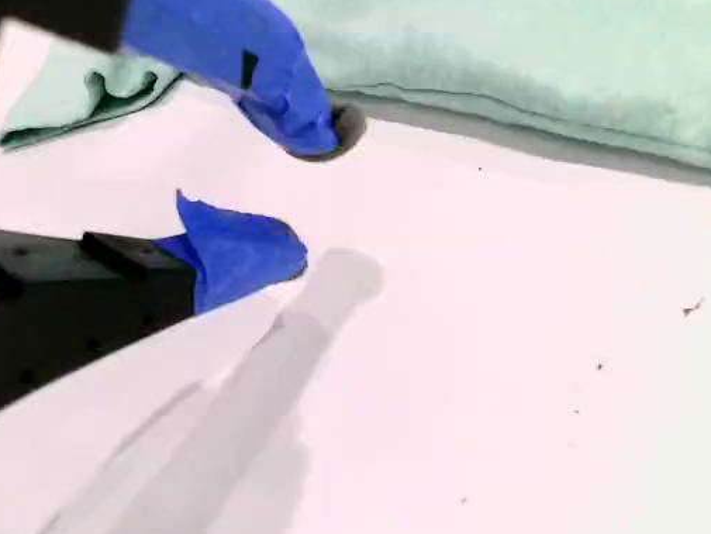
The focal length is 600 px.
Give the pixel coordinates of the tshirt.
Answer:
[545, 27]

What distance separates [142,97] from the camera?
23.6 centimetres

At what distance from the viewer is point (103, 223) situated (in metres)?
0.199

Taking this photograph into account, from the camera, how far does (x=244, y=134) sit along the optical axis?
20.8cm

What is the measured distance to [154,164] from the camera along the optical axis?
212mm

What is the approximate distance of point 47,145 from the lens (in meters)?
0.241

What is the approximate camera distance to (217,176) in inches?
7.75

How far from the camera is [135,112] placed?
0.778ft

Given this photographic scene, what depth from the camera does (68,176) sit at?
224mm
